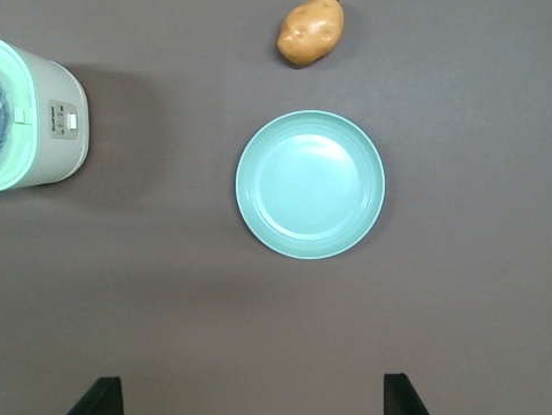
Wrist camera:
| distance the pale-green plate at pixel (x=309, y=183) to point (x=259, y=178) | 6.9 centimeters. |
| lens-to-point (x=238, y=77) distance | 59.7 centimeters. |
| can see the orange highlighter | False. |
